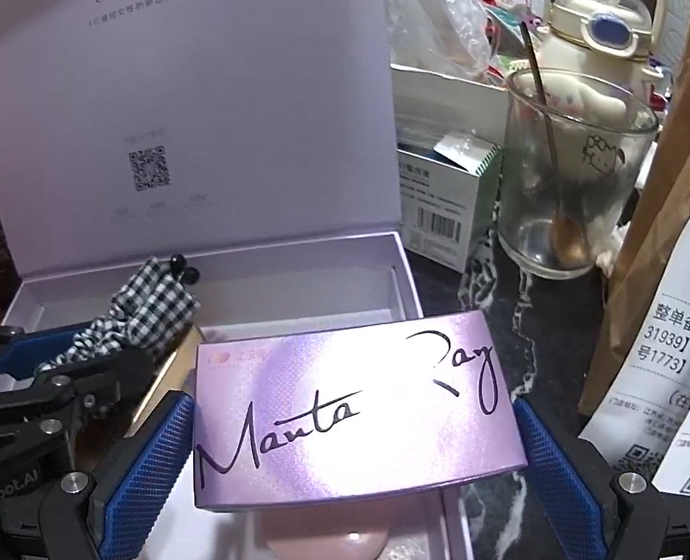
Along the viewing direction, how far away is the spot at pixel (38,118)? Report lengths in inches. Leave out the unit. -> 5.9
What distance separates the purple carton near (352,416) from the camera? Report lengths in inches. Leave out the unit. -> 4.0
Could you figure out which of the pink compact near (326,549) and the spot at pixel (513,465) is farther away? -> pink compact near (326,549)
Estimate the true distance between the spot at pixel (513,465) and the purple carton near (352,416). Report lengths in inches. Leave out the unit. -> 1.7
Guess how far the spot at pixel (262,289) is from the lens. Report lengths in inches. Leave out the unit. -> 8.0
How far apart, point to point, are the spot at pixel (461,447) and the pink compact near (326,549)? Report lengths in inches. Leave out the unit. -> 2.8
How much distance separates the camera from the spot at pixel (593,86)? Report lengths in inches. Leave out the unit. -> 8.2
